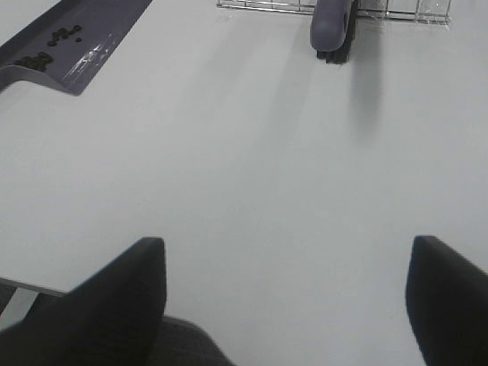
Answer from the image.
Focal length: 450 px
### distance camera the brush handle
34.6 centimetres

### From the jaws, how far left or right is the brush handle?
right by 4.1 centimetres

### In its own camera frame, must the tool tip rise or drop to point straight at the brush handle?
up

